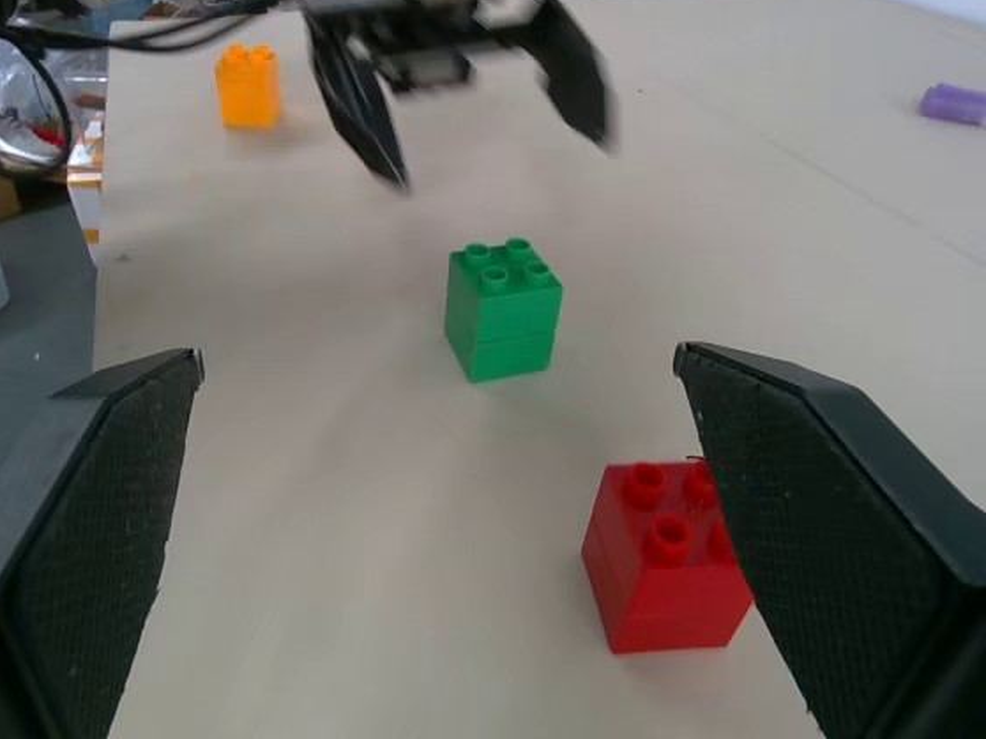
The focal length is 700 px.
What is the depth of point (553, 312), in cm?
23.9
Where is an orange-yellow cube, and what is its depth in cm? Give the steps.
Position in the image: (246, 85)
Opposite edges: (243, 45), (254, 131)
Size in pixels = √((254 - 243)² + (131 - 45)²) = 87 px
True size ≈ 4.9 cm
Depth = focal length × true size / size in pixels = 700 × 4.9 / 87 = 39.4 cm
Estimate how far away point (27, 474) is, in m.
0.06
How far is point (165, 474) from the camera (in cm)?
8.6
